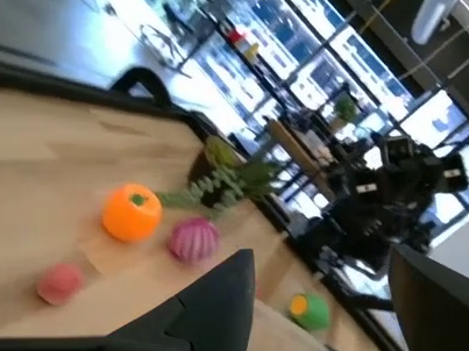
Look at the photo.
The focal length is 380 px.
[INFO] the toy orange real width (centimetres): 5.0
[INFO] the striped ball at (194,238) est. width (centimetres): 5.1
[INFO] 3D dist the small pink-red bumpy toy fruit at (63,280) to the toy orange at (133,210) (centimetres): 9.8
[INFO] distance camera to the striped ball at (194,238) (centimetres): 40.8
